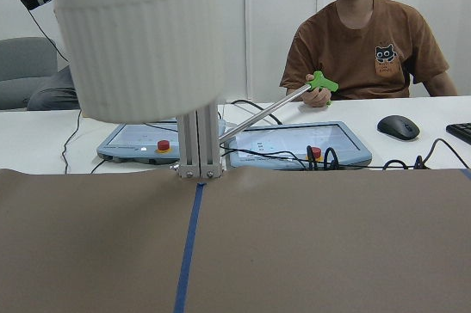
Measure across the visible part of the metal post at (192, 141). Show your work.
Actual span ≈ 5.8 cm
Opposite edges: (179, 143), (217, 139)
Apparent span = √((217 − 179)² + (143 − 139)²) = 38 px
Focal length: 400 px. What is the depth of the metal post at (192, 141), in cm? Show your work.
Depth = focal length × actual span ÷ apparent span = 400 × 5.8 ÷ 38 = 61.1 cm
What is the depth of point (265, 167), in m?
0.819
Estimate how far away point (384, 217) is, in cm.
50.4
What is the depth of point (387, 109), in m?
1.183
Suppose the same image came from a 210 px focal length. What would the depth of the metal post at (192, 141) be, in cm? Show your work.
Depth = focal length × actual span ÷ apparent span = 210 × 5.8 ÷ 38 = 32.1 cm
